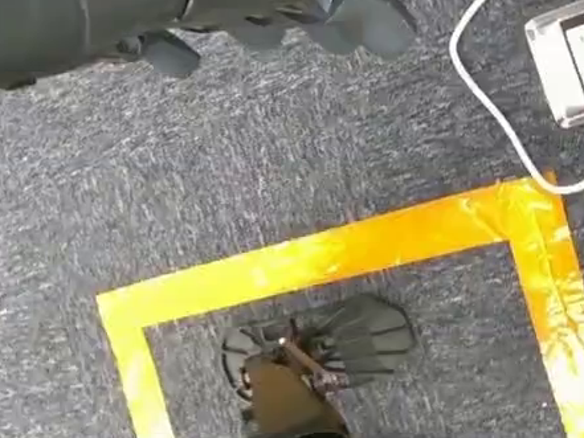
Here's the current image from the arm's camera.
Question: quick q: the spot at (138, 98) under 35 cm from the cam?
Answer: Nope.

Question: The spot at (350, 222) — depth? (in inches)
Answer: Approx. 25 in.

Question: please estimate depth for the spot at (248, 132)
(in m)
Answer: Approx. 0.65 m.

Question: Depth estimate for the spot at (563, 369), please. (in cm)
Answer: Approx. 57 cm.

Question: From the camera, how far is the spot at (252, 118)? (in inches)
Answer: Approx. 26 in.

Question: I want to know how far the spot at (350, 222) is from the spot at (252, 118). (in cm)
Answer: Approx. 16 cm.

